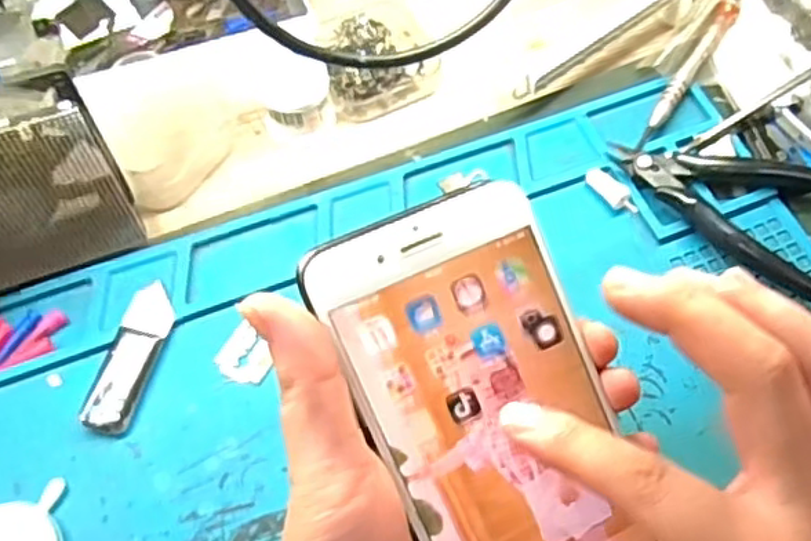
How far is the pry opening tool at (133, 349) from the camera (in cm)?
32.3
